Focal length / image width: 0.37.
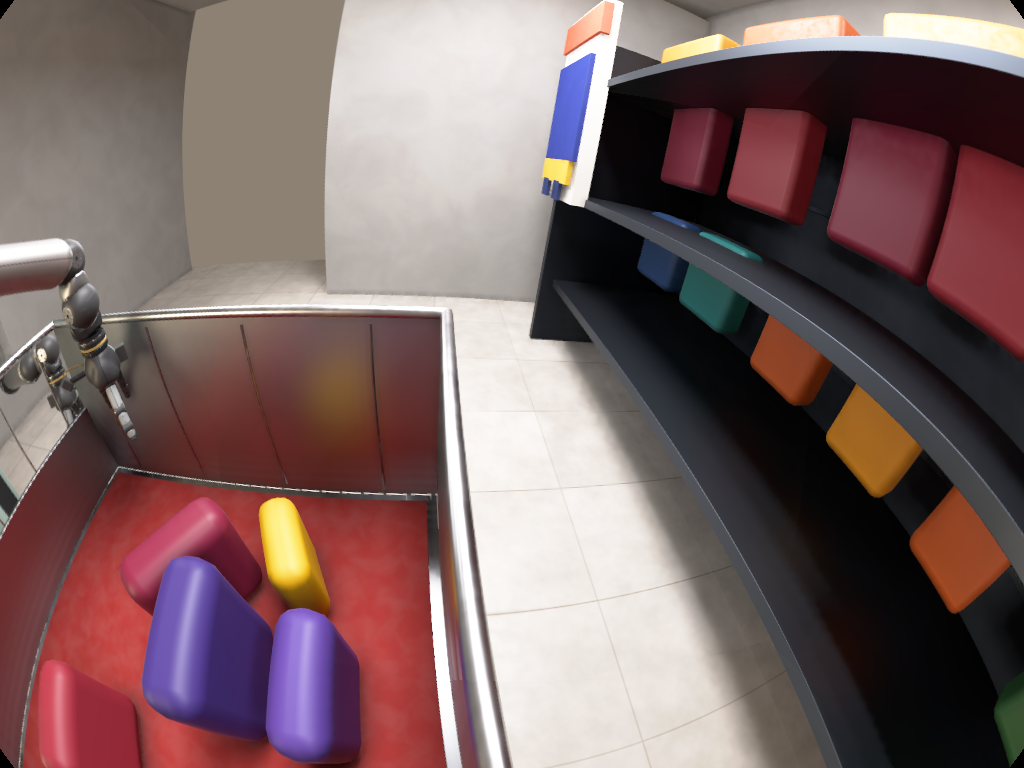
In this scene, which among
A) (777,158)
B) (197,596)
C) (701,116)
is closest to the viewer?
(197,596)

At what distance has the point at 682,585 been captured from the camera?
101.9 cm

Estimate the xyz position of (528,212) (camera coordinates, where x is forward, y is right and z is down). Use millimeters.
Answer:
(2399, 112, -1167)

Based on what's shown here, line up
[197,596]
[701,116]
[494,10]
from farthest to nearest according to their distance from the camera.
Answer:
[494,10] → [701,116] → [197,596]

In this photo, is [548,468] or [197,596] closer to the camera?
[197,596]

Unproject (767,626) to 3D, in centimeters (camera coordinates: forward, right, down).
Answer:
(56.3, 54.7, 51.9)

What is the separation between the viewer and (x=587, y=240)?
1.973m

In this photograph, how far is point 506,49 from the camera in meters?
1.718

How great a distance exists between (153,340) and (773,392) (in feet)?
6.599

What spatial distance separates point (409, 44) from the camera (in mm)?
1602

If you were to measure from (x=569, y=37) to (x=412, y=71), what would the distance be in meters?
0.965

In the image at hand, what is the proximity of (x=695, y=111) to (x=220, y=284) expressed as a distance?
3.513 metres

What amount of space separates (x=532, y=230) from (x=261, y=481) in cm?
230.4

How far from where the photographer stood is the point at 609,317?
67.90 inches

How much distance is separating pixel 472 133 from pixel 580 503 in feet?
7.213

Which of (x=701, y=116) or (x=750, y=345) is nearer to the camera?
(x=701, y=116)

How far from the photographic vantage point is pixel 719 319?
1.273 m

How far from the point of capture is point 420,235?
236.7 cm

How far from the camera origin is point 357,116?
1.820 metres

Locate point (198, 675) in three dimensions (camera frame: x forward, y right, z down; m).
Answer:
(0.212, -0.329, 0.306)

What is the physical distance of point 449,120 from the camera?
1954mm

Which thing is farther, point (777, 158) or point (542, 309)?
point (542, 309)

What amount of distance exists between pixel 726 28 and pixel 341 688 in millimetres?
3541
